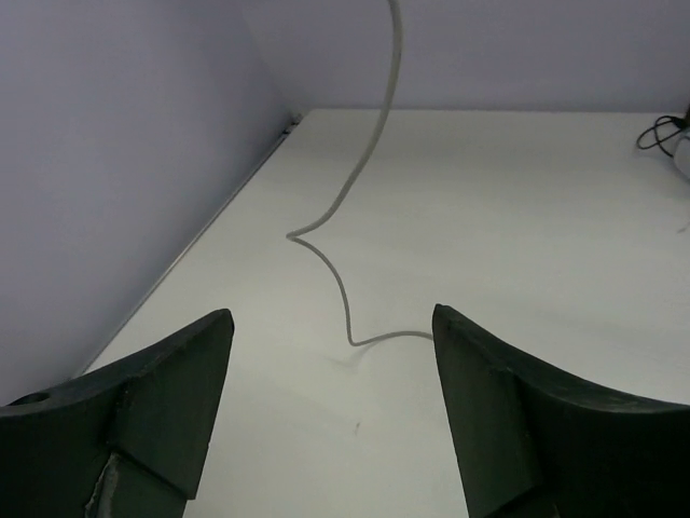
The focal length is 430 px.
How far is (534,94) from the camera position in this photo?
1.972 feet

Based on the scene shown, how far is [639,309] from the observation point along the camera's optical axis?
387mm

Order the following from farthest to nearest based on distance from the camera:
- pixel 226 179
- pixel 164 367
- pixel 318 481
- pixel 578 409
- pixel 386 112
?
1. pixel 226 179
2. pixel 386 112
3. pixel 318 481
4. pixel 164 367
5. pixel 578 409

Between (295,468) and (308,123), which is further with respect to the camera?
(308,123)

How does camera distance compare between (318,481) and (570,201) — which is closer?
(318,481)

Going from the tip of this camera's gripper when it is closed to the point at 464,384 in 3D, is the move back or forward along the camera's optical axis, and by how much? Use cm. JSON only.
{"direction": "back", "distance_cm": 3.5}

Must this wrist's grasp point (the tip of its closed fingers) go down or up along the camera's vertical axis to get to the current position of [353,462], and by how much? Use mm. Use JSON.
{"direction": "down", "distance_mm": 168}

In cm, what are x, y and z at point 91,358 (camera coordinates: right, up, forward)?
(-41.0, -15.5, 67.6)

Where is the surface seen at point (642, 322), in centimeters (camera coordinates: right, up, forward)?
(26.5, -5.4, 37.9)

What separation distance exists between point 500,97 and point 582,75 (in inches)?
4.49

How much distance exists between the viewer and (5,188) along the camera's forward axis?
0.555 meters

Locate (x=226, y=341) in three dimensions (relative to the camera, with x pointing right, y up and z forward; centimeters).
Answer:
(-4.0, -2.7, 14.3)

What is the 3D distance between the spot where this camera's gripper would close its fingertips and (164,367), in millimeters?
64

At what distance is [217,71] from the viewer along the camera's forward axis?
2.489ft

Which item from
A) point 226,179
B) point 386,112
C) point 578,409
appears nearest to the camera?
point 578,409

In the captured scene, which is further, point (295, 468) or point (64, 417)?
point (295, 468)

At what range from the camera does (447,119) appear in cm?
67.6

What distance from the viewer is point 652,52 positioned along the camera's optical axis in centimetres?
48.9

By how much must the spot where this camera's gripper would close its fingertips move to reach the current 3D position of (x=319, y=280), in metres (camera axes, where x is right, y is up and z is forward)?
(-0.031, -0.004, 0.408)

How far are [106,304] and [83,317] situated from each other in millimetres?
37

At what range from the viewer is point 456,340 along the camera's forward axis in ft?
0.400

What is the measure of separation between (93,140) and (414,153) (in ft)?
1.575

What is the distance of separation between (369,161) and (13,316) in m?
0.562

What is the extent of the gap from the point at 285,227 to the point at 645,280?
18.13 inches

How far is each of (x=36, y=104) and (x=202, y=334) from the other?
624 mm

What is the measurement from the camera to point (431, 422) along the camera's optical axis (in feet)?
1.289

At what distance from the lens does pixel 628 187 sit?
1.556ft
